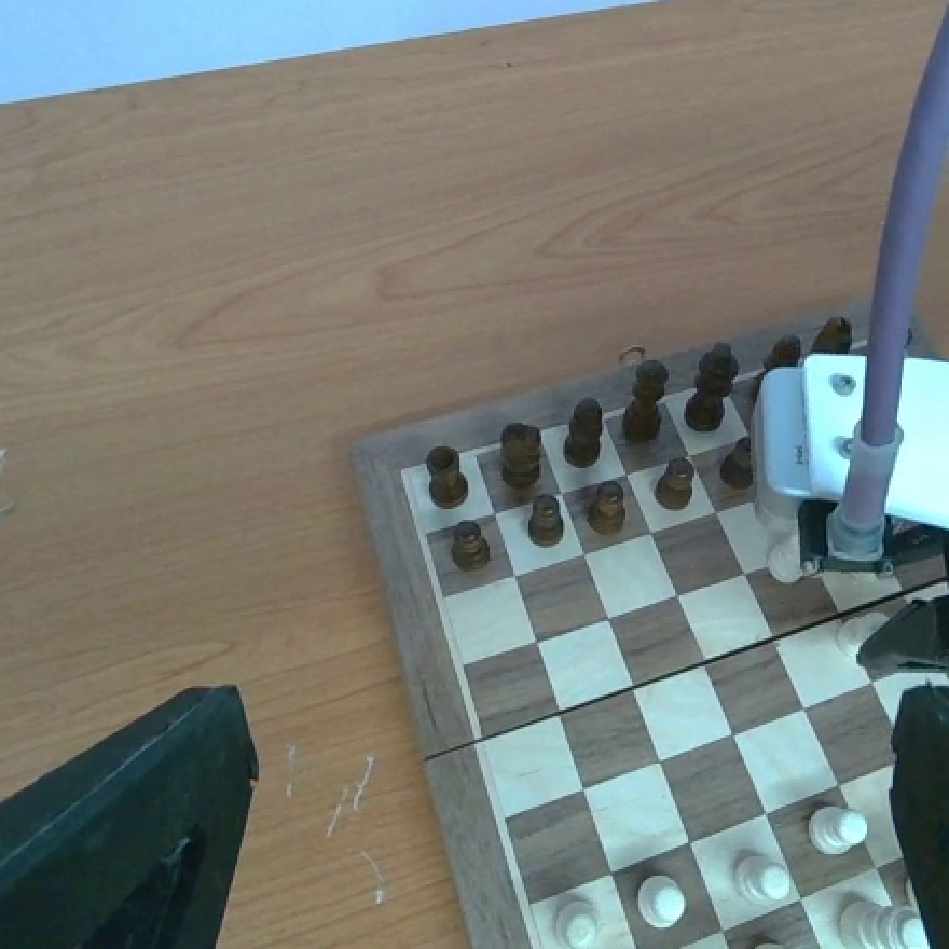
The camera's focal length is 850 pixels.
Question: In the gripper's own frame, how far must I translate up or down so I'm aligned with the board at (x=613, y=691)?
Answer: Down by 0.158 meters.

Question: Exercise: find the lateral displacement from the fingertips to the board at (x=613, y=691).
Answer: Right by 0.017 meters.

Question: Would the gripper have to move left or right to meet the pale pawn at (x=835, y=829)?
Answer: Right.

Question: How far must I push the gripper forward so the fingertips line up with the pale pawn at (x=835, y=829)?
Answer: Around 0.142 meters.

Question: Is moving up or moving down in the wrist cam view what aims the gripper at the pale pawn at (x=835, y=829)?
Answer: Down.

